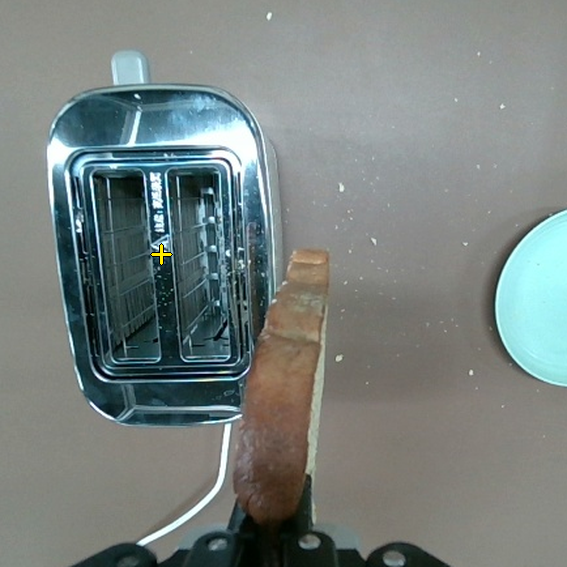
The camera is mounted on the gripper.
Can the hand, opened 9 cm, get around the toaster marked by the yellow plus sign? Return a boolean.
false
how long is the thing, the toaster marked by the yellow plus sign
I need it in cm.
24.2 cm
